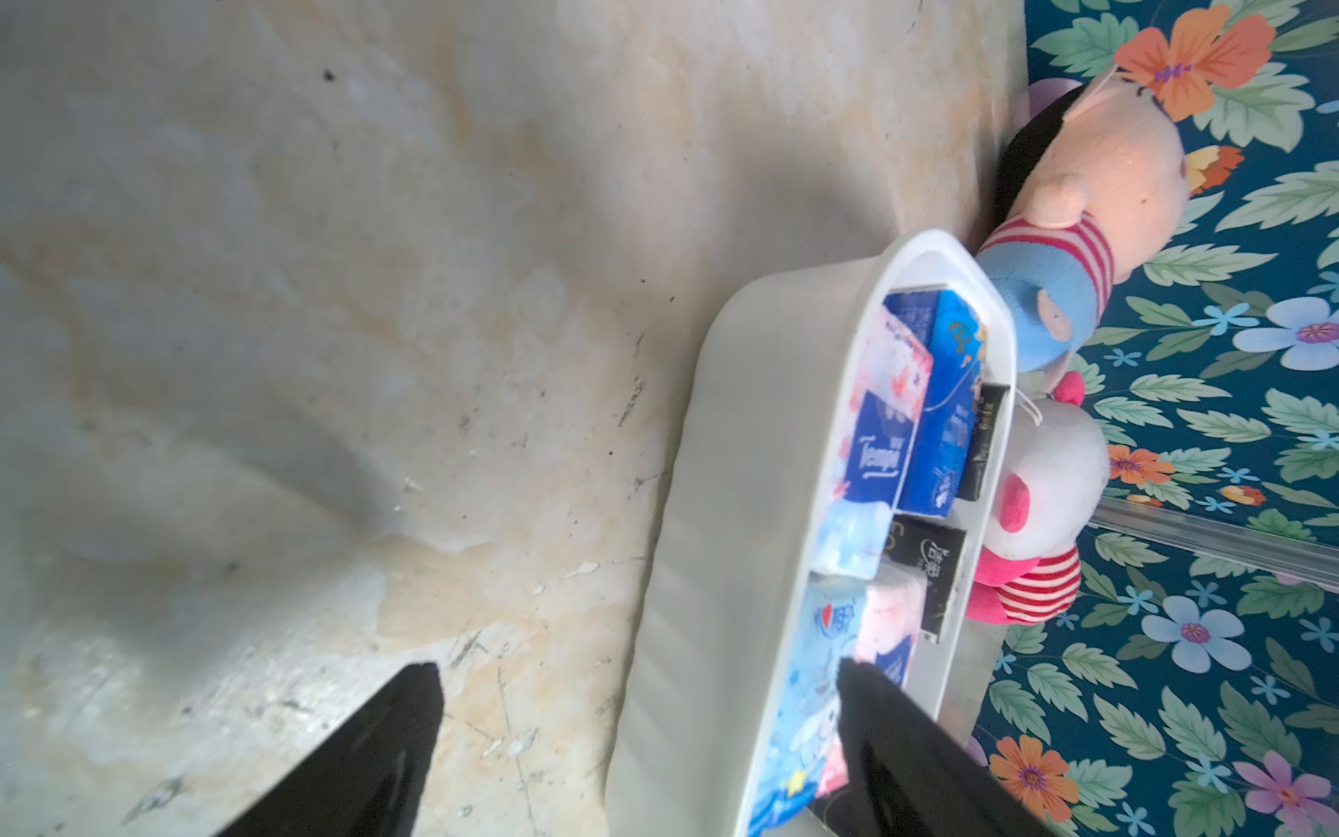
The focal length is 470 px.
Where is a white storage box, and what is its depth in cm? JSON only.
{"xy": [774, 381], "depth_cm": 13.3}
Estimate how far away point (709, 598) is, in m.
0.139
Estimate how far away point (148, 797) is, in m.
0.094
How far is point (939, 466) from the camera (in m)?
0.166
